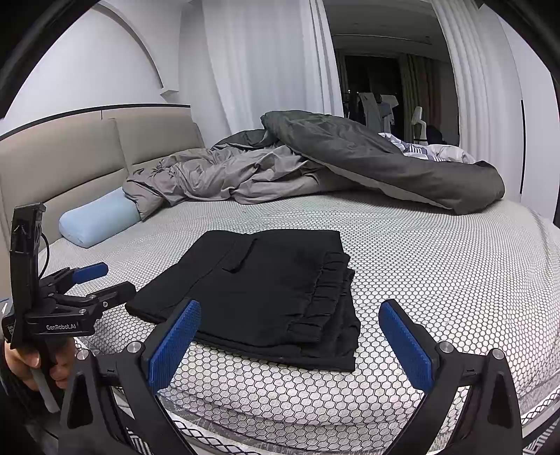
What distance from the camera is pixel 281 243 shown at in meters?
0.39

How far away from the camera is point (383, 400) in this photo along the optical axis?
0.15 metres

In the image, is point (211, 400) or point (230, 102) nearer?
point (211, 400)

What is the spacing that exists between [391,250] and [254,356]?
332 mm

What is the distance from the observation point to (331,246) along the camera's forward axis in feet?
1.25

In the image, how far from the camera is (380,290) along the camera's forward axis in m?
0.30

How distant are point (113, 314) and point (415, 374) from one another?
17.20 inches

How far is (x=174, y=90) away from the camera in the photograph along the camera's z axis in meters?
1.50

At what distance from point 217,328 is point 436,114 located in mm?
4756

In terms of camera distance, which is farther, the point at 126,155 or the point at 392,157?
the point at 126,155

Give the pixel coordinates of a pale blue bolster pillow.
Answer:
[98, 217]

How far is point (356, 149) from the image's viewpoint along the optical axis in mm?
630

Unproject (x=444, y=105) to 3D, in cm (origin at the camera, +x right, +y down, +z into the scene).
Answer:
(303.5, -261.2, 268.9)

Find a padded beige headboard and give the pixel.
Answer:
(70,157)

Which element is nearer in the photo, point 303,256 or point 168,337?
point 168,337

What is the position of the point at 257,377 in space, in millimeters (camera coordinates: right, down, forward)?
(-32, 146, 193)

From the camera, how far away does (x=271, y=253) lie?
14.27 inches

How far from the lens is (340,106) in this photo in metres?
1.58

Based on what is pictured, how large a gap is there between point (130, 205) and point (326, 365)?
0.97 metres
